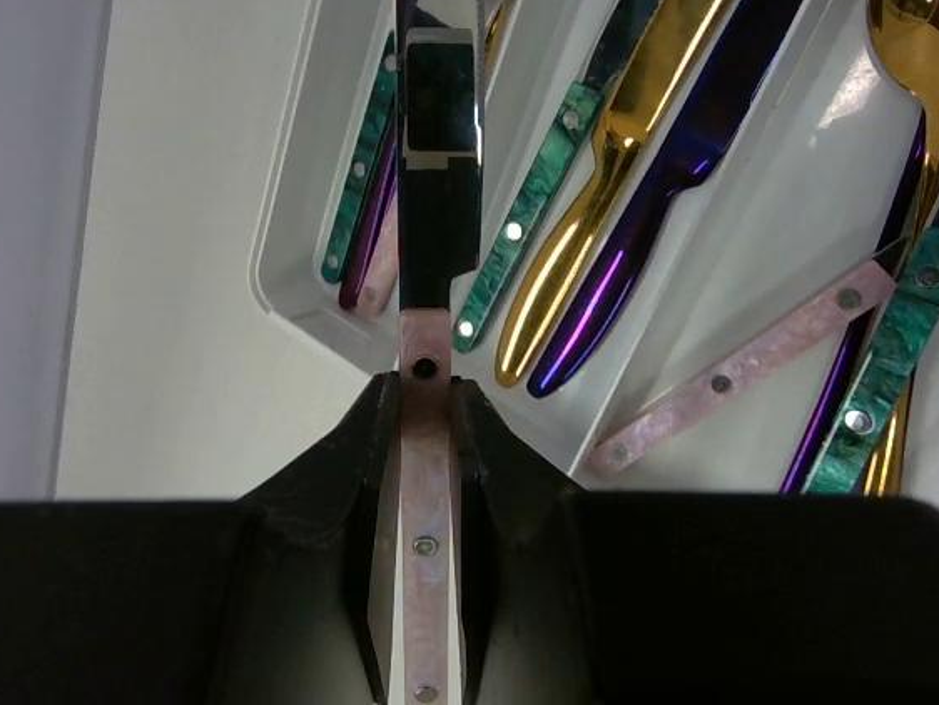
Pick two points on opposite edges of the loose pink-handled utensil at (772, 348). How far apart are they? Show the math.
Real size: about 11.5 cm
Endpoints: (595, 468), (886, 273)
Apparent size = sqrt((886 - 595)^2 + (468 - 273)^2) = 350 px
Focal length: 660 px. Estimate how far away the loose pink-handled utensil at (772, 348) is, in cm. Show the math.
Depth = focal length * real size / apparent size = 660 * 11.5 / 350 = 21.7 cm
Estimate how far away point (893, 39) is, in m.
0.168
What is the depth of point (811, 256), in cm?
20.4
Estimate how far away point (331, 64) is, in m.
0.265
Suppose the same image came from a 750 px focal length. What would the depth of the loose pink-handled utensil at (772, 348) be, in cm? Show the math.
Depth = focal length * real size / apparent size = 750 * 11.5 / 350 = 24.6 cm
